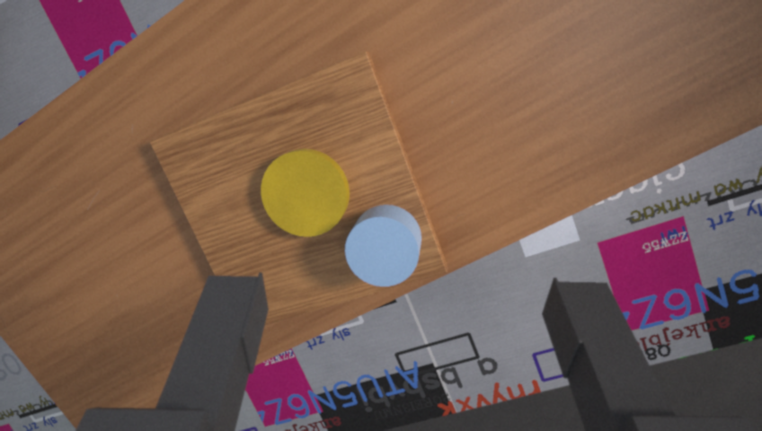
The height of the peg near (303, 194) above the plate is 8 mm.
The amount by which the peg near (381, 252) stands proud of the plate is 24 mm.
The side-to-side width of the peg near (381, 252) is 39 mm.
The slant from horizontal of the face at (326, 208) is 0°.
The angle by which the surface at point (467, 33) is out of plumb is 90°.
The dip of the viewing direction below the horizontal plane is 71°.
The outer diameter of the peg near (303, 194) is 48 mm.
